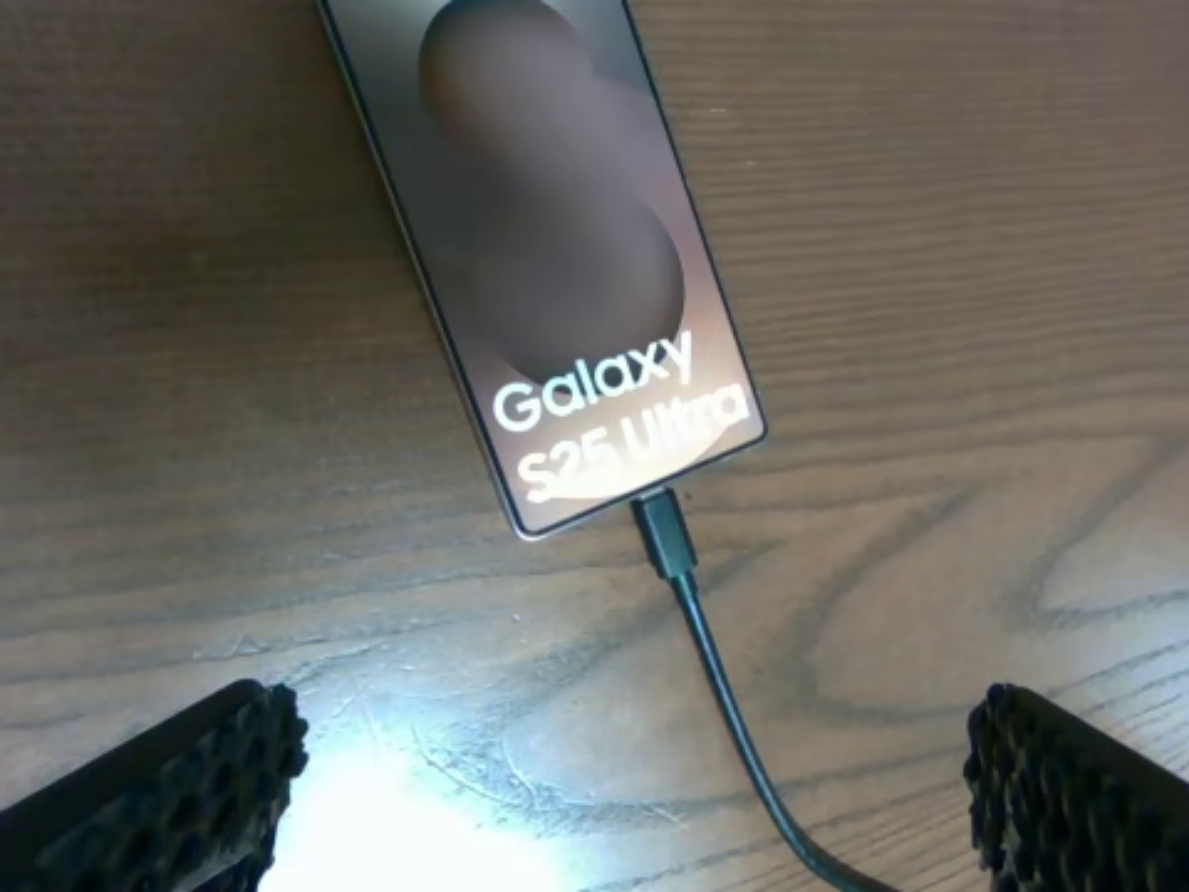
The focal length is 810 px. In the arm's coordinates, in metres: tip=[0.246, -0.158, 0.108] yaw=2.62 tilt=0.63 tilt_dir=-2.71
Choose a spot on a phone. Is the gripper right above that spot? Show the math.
Phone: pixel (506, 95)
Going straight down, the gripper lands at: (447, 599)
Error right in the picture ~ 0.010 m
Error up in the picture ~ 0.127 m
Picture right, in the arm's axes = (cos(yaw), sin(yaw)) = (cos(2.62), sin(2.62)) = (-0.867, 0.498)
Picture up, in the arm's axes = (-sin(yaw), cos(yaw)) = (-0.498, -0.867)
Move = error right * picture right + error up * picture up = 0.010 * (-0.867, 0.498) + 0.127 * (-0.498, -0.867) = (-0.072, -0.105) m
Goal = tip + move = (0.246, -0.158) + (-0.072, -0.105) = (0.174, -0.263) m
Distance to move = sqrt((-0.072)**2 + (-0.105)**2) = 0.127 m
Lined up (within 0.02 m)? 0.127 >= 0.02, so no
